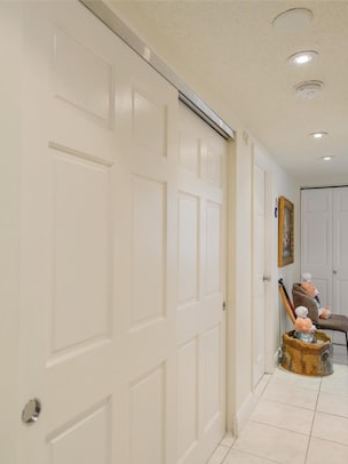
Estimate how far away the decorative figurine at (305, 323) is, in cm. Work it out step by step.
Edge pixels: (305, 307), (304, 342)
True size ≈ 36.6 cm
Size in pixels = √((305 − 304)² + (342 − 307)²) = 35 px
Focal length ≈ 350 px
Depth = focal length × true size / size in pixels = 350 × 36.6 / 35 = 366.0 cm
